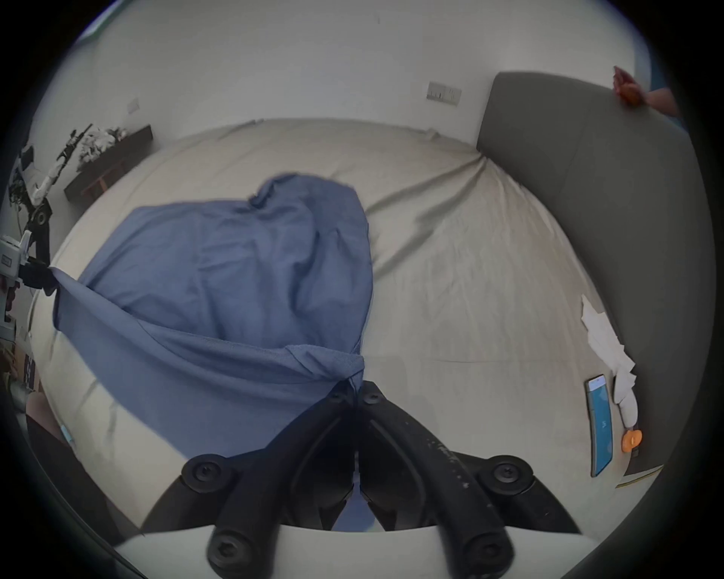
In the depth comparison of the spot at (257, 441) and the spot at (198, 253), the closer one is the spot at (257, 441).
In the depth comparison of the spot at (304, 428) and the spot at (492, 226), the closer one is the spot at (304, 428).
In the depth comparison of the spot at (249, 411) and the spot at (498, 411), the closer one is the spot at (249, 411).
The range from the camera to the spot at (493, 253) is 0.32 meters.
